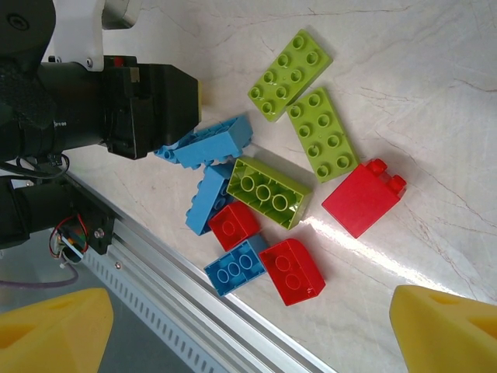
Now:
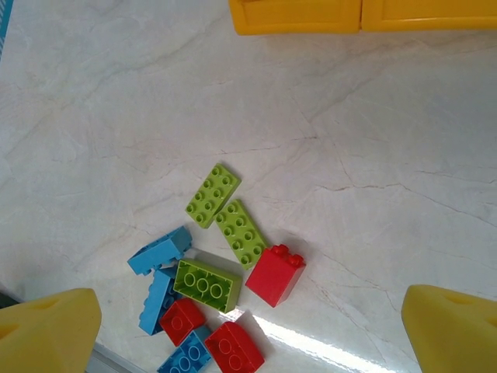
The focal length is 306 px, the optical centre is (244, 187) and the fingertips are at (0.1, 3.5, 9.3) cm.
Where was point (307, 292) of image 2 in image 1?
[398, 223]
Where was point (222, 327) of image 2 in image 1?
[282, 244]
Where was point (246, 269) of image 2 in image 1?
[322, 182]
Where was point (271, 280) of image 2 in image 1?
[360, 206]
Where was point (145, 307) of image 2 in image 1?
[193, 205]
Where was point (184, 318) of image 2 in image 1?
[237, 225]
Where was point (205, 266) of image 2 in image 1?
[268, 171]
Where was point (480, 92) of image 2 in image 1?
out of view
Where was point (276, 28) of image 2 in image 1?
out of view
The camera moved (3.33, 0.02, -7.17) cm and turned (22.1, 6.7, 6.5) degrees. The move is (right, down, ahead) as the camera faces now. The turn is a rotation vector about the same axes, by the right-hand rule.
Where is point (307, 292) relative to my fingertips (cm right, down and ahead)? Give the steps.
Same point in image 1: (398, 223)
Lens distortion: small
Corrected for the turn = (398, 223) rotated by (-22.1, -6.7, -6.5) degrees = (380, 331)
Disparity in x = 380 - 307 = 73 px
Pixels from centre = 380 - 244 = 136 px
Depth = (focal length · move right - pixels from centre · move ahead) / disparity = (306 · 3.33 - 136 · (-7.17)) / 73 = (1018.98 - (-975.12)) / 73 = 1994.1 / 73 = 27.3 cm
Right of the camera = (x - centre x) · depth / focal length = (307 - 244) · 27.3 / 306 = 5.6 cm
Down from the camera = (y - centre y) · depth / focal length = (292 - 187) · 27.3 / 306 = 9.4 cm
From the fingertips = (right, down, depth) - fingertips = (5.6, 9.4, 27.3) - (0.1, 3.5, 9.3) = (5.5, 5.9, 18.0) cm
Would the fingertips close on that exact spot? no
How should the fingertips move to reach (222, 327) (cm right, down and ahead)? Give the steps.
Same point in image 1: (282, 244)
Lens distortion: small
Corrected for the turn = (282, 244) rotated by (-22.1, -6.7, -6.5) degrees = (263, 378)
Disparity in y = 378 - 327 = 51 px
Pixels from centre = 378 - 187 = 191 px
Depth = (focal length · move down - pixels from centre · move ahead) / disparity = (306 · 0.02 - 191 · (-7.17)) / 51 = (6.12 - (-1369.47)) / 51 = 1375.59 / 51 = 27.0 cm
Right of the camera = (x - centre x) · depth / focal length = (222 - 244) · 27.0 / 306 = -1.9 cm
Down from the camera = (y - centre y) · depth / focal length = (327 - 187) · 27.0 / 306 = 12.4 cm
From the fingertips = (right, down, depth) - fingertips = (-1.9, 12.4, 27.0) - (0.1, 3.5, 9.3) = (-2.0, 8.9, 17.7) cm
Would the fingertips close on that exact spot? no
